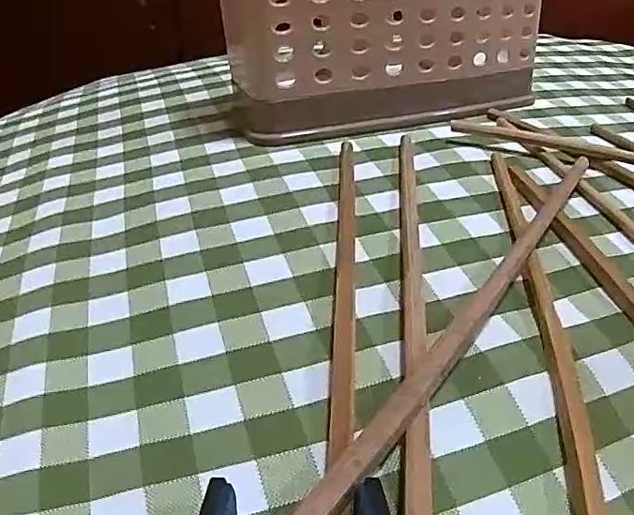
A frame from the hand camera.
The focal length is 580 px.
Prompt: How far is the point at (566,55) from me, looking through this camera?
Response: approx. 0.441 m

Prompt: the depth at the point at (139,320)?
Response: approx. 0.185 m

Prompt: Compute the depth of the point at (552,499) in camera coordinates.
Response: approx. 0.124 m

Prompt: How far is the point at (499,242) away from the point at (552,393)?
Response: approx. 0.077 m

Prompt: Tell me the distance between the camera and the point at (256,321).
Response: approx. 0.182 m

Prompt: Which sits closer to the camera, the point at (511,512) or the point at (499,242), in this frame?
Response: the point at (511,512)

